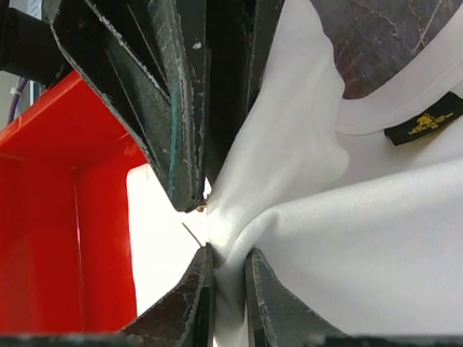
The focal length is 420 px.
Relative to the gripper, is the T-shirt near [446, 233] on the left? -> No
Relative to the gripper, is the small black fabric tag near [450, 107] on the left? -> No
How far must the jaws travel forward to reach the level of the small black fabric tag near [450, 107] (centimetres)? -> 9.4 cm
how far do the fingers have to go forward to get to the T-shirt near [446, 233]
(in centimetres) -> 2.7 cm
